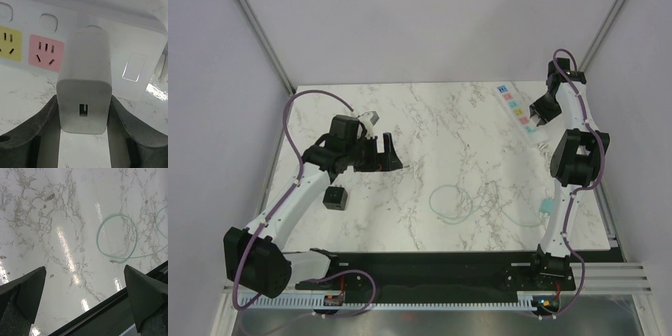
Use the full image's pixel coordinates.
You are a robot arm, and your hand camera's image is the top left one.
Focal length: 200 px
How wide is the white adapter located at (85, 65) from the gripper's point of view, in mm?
approx. 30 mm
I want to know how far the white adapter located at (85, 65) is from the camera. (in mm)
approx. 118 mm
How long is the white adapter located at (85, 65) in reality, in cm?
approx. 7.4 cm
